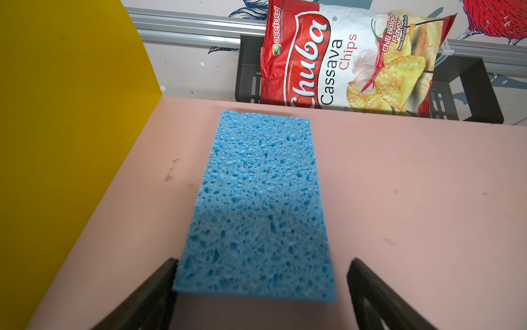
Suppose a half-photo thumbnail must include the part of the black rack located at x=470, y=94. Which half, right or left, should it show?
Right

Swinging the camera left or right: which one points it more at the black rack located at x=470, y=94?
Right

